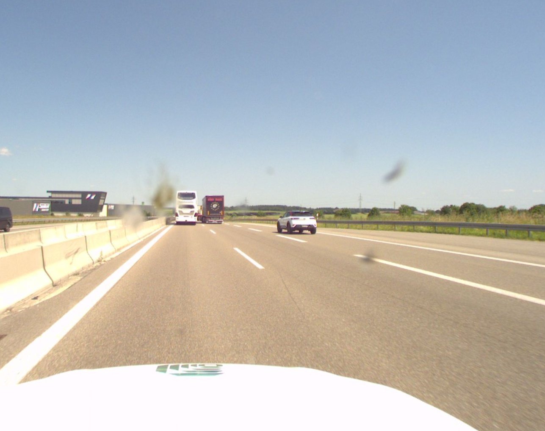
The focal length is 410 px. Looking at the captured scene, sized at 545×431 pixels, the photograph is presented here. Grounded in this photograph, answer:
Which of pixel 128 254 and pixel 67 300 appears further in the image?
pixel 128 254

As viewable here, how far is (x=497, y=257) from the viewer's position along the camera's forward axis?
14.4 metres

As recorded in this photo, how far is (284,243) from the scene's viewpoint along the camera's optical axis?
1947cm

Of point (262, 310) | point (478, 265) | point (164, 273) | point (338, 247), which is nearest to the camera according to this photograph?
point (262, 310)

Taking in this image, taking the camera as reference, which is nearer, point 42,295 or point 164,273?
point 42,295

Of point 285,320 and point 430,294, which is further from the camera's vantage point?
point 430,294

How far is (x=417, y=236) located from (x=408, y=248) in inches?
326

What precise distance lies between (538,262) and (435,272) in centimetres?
419

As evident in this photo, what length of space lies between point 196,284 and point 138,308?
7.67ft

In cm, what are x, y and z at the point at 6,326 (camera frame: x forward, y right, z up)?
(492, -357, -148)

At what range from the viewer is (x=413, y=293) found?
8.09 metres

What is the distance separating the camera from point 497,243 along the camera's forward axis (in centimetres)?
1990

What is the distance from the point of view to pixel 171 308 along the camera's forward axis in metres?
6.27

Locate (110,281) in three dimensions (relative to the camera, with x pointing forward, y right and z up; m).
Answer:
(8.50, -3.58, -1.43)

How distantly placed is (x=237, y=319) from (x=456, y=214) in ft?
102

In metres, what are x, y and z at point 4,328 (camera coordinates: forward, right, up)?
(4.77, -3.49, -1.47)

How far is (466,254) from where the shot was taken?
15.2 meters

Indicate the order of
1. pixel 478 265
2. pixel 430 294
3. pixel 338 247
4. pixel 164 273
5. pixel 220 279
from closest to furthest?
pixel 430 294
pixel 220 279
pixel 164 273
pixel 478 265
pixel 338 247

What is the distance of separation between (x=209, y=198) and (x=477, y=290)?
49.4 metres

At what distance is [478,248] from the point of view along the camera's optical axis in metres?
17.7

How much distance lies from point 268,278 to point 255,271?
1.07 m

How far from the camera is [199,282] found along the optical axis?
28.1 ft

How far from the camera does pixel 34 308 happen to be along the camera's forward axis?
231 inches
